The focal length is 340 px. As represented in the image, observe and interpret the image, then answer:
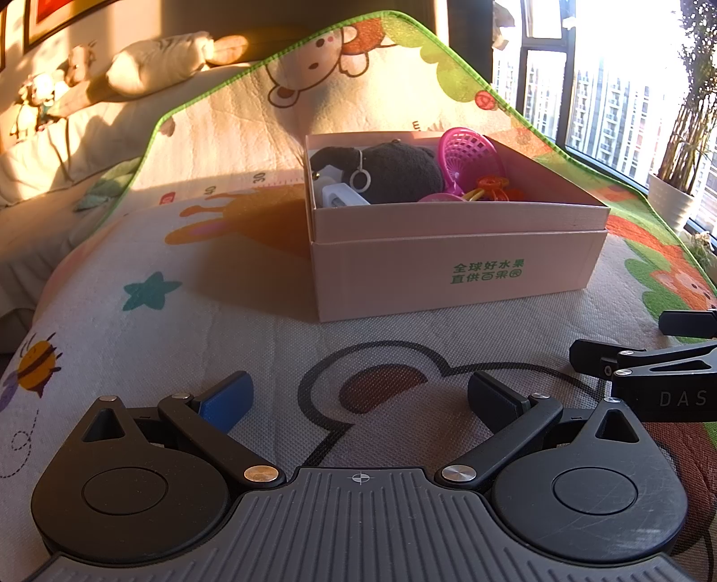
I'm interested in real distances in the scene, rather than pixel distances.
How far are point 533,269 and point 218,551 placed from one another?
0.681 feet

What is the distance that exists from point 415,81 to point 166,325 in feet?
1.826

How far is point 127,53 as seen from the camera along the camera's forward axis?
2.345ft

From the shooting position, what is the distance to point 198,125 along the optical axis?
0.594m

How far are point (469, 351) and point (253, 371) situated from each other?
113mm

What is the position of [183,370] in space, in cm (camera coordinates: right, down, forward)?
(-9.3, 4.0, 15.7)

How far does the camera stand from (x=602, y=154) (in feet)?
6.300

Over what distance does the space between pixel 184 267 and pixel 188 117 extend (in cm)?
57.6

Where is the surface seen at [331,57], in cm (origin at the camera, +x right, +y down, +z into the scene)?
(-5.0, -43.1, 49.3)

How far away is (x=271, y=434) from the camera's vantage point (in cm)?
13.3

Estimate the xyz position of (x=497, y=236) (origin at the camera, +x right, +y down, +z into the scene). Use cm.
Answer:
(7.5, -3.2, 16.9)

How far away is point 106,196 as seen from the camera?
595mm

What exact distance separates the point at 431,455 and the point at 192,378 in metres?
0.121

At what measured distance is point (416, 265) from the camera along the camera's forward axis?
0.173 metres

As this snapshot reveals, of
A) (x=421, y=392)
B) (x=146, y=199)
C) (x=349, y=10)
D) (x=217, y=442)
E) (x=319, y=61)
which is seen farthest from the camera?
(x=349, y=10)

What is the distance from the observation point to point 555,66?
200.1 cm

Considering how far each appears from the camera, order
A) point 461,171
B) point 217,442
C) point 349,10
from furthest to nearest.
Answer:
point 349,10 > point 461,171 > point 217,442

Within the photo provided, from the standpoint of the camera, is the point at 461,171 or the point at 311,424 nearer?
the point at 311,424

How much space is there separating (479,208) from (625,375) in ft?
0.349

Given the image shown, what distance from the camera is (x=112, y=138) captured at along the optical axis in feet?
2.877

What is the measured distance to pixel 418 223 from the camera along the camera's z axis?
159 millimetres

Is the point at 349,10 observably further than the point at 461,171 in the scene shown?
Yes

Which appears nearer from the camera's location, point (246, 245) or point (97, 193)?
point (246, 245)
